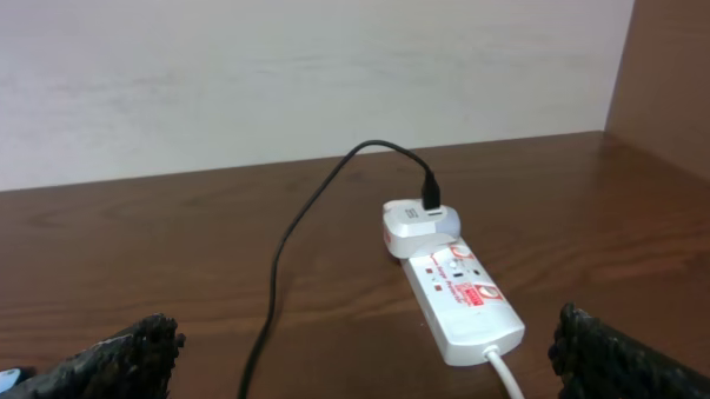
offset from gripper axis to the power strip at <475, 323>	9 cm right and 12 cm down
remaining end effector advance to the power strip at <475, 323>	15 cm
